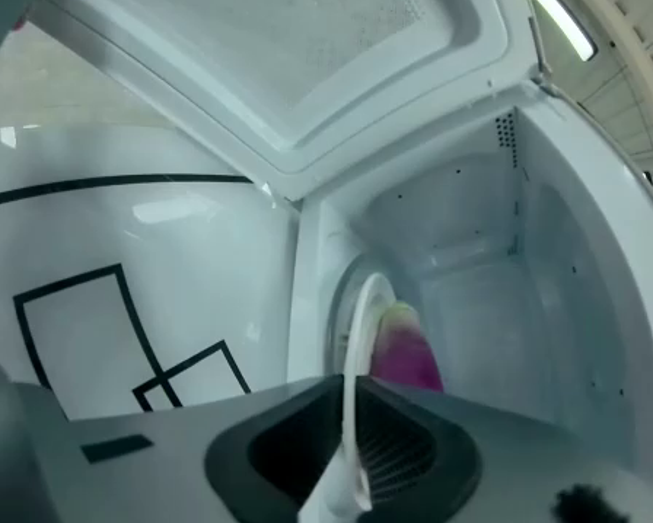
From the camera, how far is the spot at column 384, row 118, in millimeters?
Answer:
137 millimeters
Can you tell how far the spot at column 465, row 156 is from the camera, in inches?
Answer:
5.7 inches
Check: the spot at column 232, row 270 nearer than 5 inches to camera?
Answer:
no
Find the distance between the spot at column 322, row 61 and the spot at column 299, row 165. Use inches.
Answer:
3.3 inches
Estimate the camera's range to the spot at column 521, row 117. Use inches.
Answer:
3.9 inches
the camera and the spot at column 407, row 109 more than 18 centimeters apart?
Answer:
no
